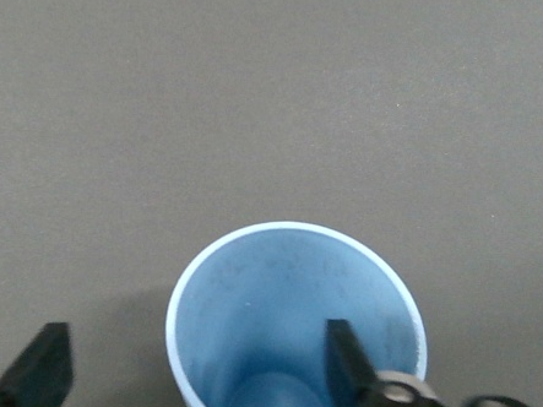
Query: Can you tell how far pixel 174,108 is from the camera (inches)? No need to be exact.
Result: roughly 10 inches
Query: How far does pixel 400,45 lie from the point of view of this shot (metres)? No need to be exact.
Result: roughly 0.29 metres
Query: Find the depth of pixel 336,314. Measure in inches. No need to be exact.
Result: roughly 7 inches
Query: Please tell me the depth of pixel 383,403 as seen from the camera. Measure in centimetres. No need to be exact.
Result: roughly 11 centimetres
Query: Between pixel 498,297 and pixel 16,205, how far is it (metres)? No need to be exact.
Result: roughly 0.26 metres
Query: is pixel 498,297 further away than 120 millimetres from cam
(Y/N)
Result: Y
